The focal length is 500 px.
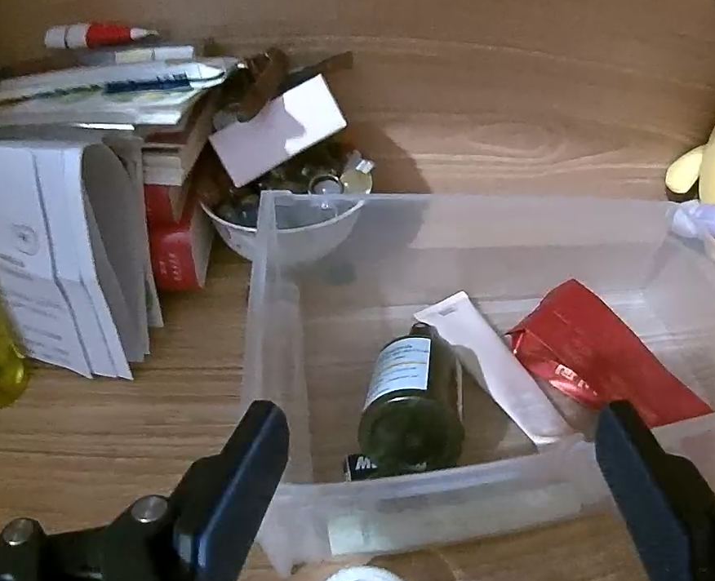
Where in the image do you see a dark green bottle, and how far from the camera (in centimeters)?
(411, 396), 18.1 centimeters

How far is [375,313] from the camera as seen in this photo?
0.297 metres

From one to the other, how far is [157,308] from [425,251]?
6.27 inches

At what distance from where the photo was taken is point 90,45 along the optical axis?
10.42 inches

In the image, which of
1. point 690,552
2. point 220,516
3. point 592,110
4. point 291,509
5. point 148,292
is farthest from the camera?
point 592,110

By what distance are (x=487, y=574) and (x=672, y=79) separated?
391 millimetres

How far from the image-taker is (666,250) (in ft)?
0.935

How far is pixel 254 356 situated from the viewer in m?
0.168

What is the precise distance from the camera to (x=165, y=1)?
271mm

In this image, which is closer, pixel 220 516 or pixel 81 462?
pixel 220 516

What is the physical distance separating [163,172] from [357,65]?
0.508 ft

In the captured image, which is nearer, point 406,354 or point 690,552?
point 690,552

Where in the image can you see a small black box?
[379,467]

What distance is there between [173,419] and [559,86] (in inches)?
13.53

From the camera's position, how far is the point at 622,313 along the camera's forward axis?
30.3 cm

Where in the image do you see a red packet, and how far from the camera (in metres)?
[599, 355], 0.244 metres

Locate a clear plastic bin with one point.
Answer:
(273, 322)

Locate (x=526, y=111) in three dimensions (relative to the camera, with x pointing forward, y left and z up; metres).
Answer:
(0.347, -0.125, 0.137)

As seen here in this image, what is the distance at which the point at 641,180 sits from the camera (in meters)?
0.394

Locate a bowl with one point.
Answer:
[289, 224]

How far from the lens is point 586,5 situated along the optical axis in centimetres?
29.2

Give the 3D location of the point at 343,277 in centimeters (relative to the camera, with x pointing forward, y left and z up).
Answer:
(28.7, 0.8, 0.8)

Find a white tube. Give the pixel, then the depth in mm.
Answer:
(493,355), 255 mm
